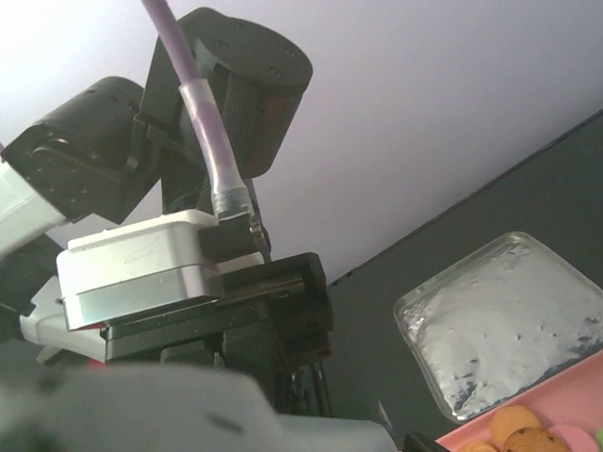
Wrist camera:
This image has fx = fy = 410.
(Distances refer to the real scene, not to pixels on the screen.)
(1) Between the point at column 232, row 121 and the point at column 375, row 266, how far is it? Roughly is fine.
Solution: 49 centimeters
(2) Between the point at column 95, row 20 and the point at column 509, row 278, how far is it? Roughly is fine.
Solution: 60 centimeters
(3) Between the point at column 452, row 121 and the point at column 489, row 385, how far is it? Roughly is fine.
Solution: 41 centimeters
(4) Looking from the camera, how much further away is the point at column 581, row 22 than the point at column 489, row 385? Roughly is fine.
Solution: 20 centimeters
